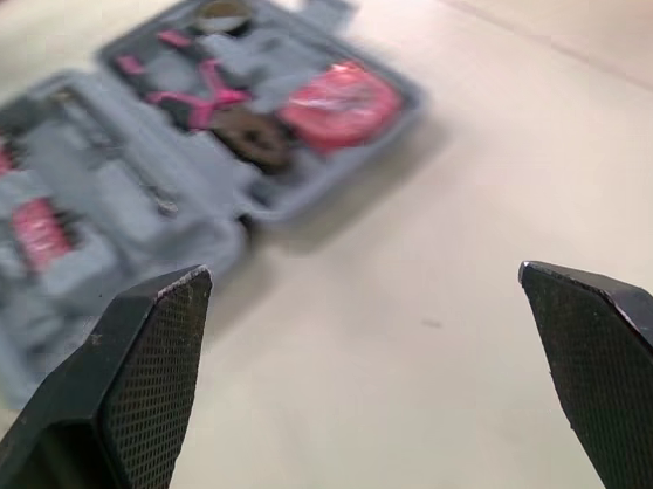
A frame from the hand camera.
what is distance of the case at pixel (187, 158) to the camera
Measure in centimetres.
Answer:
24.4 centimetres.
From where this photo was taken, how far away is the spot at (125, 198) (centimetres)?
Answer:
23.5 centimetres.
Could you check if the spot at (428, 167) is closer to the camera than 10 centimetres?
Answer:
No.
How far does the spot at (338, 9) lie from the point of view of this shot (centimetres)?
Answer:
27.3 centimetres.
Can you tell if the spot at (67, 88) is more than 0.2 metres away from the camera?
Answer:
Yes.
